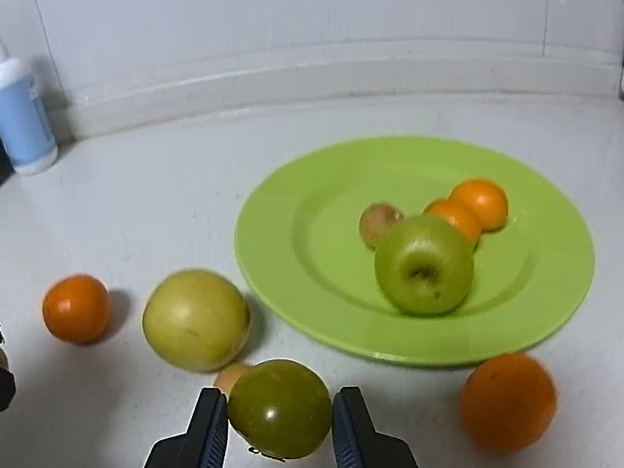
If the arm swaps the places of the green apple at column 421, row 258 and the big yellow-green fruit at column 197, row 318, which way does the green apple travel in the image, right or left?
left
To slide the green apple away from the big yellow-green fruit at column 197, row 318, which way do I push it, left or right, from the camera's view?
right
